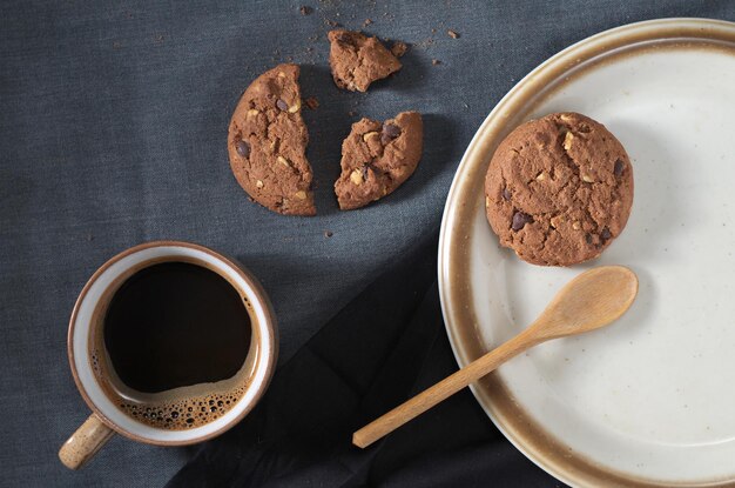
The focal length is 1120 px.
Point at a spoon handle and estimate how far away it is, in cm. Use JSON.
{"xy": [444, 389], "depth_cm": 47.8}
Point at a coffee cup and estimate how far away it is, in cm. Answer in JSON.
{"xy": [167, 347], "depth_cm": 49.0}
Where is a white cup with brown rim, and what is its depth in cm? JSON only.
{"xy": [202, 394], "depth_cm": 48.8}
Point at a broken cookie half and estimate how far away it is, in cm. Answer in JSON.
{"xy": [272, 144], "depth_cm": 49.8}
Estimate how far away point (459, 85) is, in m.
0.509
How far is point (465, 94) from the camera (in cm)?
50.9
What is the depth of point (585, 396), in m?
0.502
